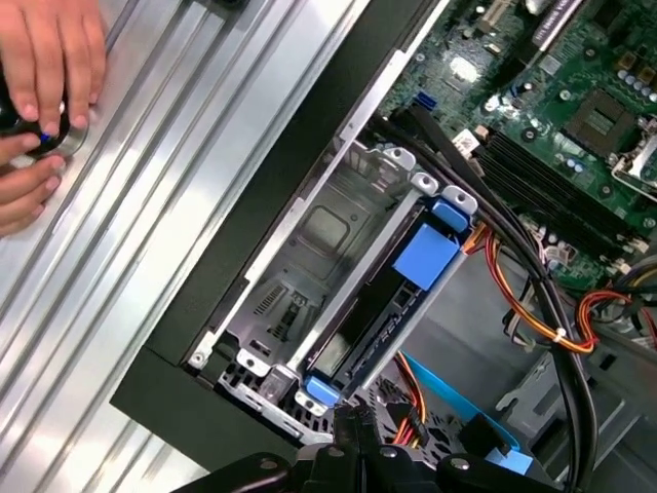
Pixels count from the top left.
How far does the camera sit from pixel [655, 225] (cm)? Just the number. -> 32.0
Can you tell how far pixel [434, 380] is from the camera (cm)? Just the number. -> 24.0
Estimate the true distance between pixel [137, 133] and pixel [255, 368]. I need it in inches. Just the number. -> 10.2
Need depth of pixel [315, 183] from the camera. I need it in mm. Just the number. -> 181
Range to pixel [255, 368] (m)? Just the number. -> 0.202
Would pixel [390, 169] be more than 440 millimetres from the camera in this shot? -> no
